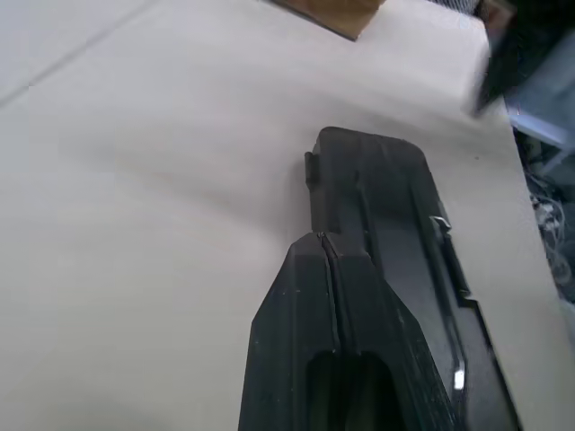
### Answer this for the image: point column 446, row 250 closer to the camera than point column 287, row 36?
[A] Yes [B] No
A

### Would you say point column 218, row 215 or point column 358, row 301 is farther from the camera?
[A] point column 358, row 301 [B] point column 218, row 215
B

### For this image, determine the depth of point column 255, row 198.
[A] 35cm [B] 21cm [C] 57cm
B

